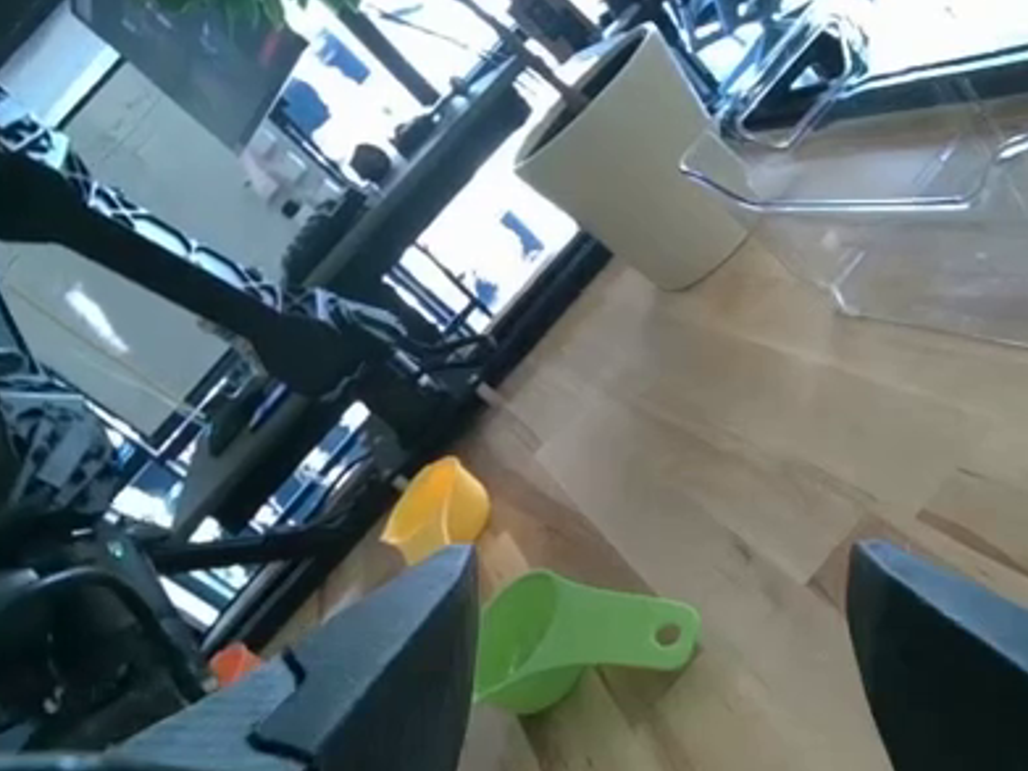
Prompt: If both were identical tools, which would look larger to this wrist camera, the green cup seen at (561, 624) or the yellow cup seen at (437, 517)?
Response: The green cup.

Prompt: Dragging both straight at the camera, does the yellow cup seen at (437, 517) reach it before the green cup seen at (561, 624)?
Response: No.

